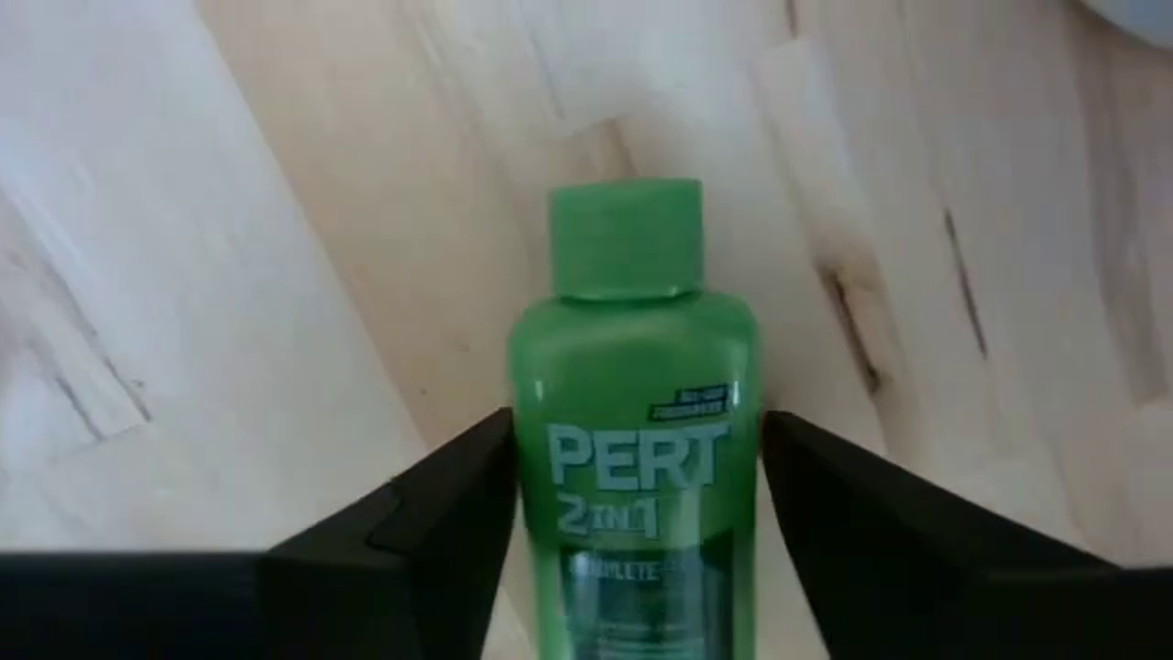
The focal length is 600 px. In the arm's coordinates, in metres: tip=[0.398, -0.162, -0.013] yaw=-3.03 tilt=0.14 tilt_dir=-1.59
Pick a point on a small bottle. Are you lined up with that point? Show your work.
Small bottle: at (631, 440)
Spot straight below the gripper: (644, 435)
Offset right in the image ≈ -0.005 m
Offset up in the image ≈ 0.010 m
Image right, in the arm's axes = (cos(yaw), sin(yaw)) = (cos(-3.03), sin(-3.03)) = (-0.994, -0.111)
Image up, in the arm's axes = (-sin(yaw), cos(yaw)) = (0.111, -0.994)
Move = offset right × image right + offset up × image up = -0.005 × (-0.994, -0.111) + 0.010 × (0.111, -0.994) = (0.006, -0.009) m
New position = tip + move = (0.398, -0.162) + (0.006, -0.009) = (0.404, -0.171) m
Length of the move = √(0.006² + (-0.009)²) = 0.011 m
Lined up (within 0.02 m)? 0.011 < 0.02, so yes
